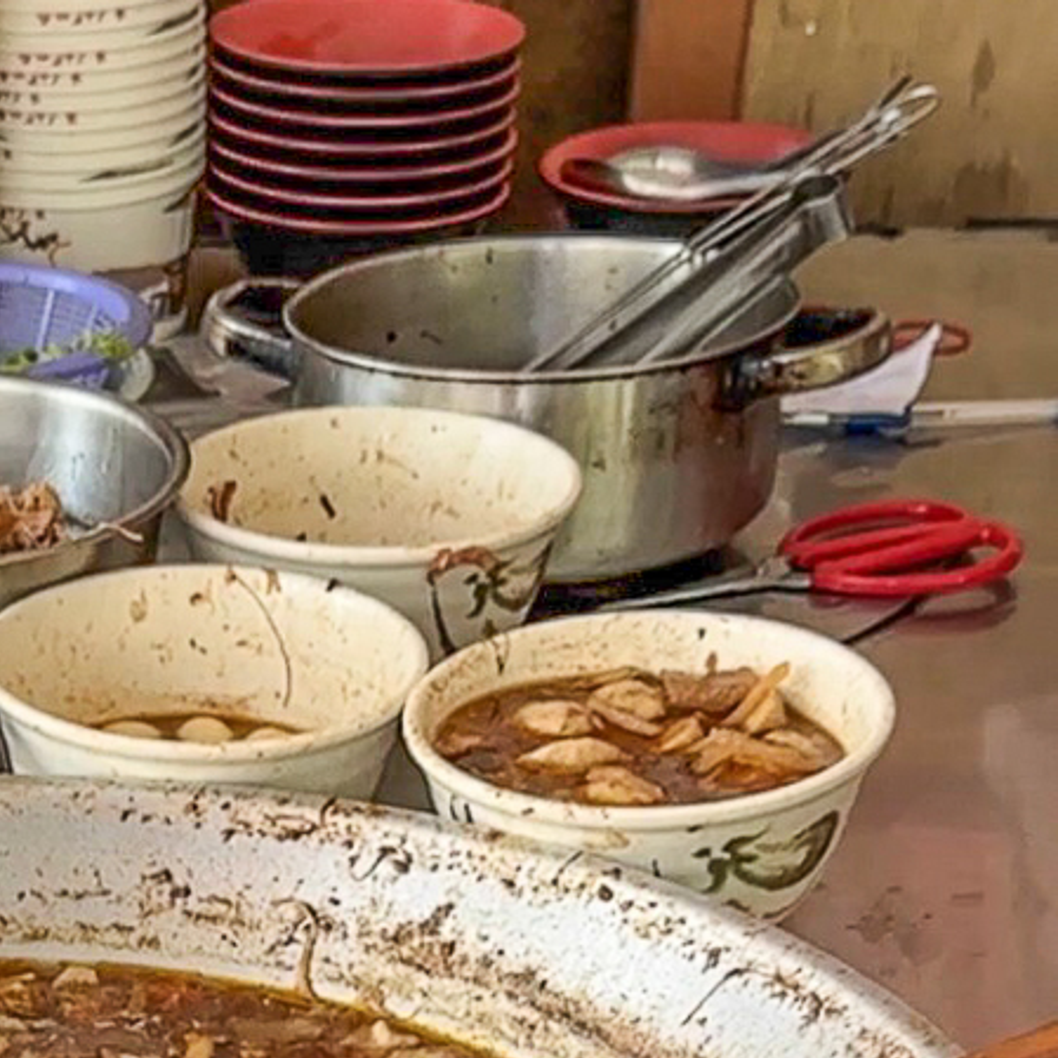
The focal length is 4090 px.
Query: Determine whether the white ceramic bowl @ [672, 837] is positioned at a distance of less than 60 centimeters from the camera.
Result: no
Query: In three-dimensional space, how far apart are the food container @ [602, 418] and the bowl of soup @ [658, 743]? A rough figure will do. Tell me briefly.
Result: Estimated: 24 centimeters.
Query: Report the depth value at the point at [545, 486]. A rough figure will do. Tell me briefly.
Result: Roughly 160 centimeters from the viewpoint.
Query: The metal tong @ [738, 248] and the bowl of soup @ [658, 743]: which one is nearer to the camera? Tell me briefly.
Result: Looks like the bowl of soup.
Query: What's the camera depth reading for the food container @ [602, 418]? A rough figure will do. Tell me briefly.
Result: Roughly 163 centimeters from the viewpoint.
Query: Which of these is closer to the viewer: the point at [109, 166] or the point at [189, 1002]? Answer in a sentence.
Result: The closer one is the point at [189, 1002].
Query: How far is the point at [192, 915] from me, looking through this camera? A rough figure will do. Tell me briefly.
Result: Around 141 centimeters.
